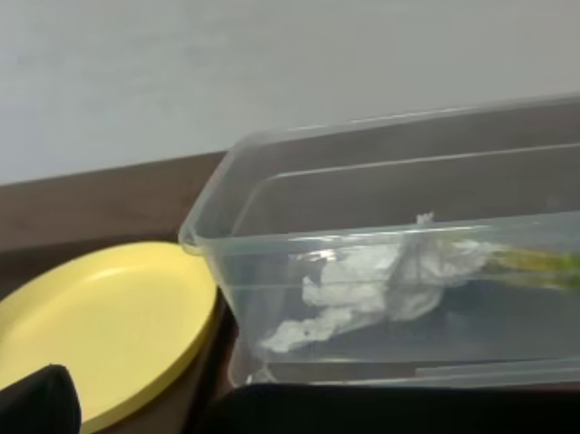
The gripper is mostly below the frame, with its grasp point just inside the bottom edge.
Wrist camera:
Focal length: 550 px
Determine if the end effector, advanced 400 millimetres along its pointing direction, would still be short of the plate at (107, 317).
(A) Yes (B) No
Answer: B
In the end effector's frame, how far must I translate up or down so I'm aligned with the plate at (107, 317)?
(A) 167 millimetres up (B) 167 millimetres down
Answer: B
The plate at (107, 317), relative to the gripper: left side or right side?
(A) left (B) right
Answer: A
